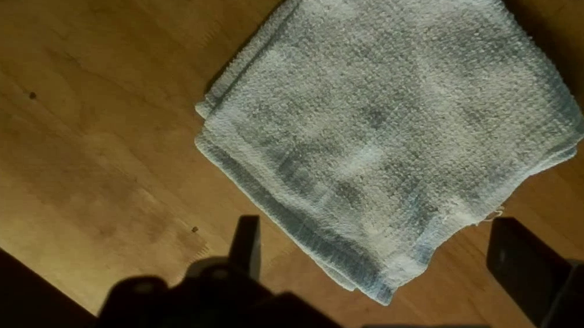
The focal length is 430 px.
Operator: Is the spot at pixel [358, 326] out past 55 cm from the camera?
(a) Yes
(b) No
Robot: (b)
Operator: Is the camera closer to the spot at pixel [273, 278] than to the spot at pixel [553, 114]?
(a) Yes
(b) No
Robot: (b)
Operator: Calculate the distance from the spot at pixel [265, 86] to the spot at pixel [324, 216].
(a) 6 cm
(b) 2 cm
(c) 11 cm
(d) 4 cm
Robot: (c)
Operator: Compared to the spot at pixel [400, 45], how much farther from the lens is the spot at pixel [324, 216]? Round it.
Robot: 6 cm
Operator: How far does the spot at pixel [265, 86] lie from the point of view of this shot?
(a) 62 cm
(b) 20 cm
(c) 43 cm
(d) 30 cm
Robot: (d)
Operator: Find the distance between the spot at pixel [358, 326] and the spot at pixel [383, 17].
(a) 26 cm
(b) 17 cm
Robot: (a)
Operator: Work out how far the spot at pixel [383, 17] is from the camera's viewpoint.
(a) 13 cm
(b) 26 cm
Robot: (b)
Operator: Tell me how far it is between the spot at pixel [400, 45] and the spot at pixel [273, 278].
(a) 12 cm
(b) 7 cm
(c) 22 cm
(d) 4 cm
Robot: (c)
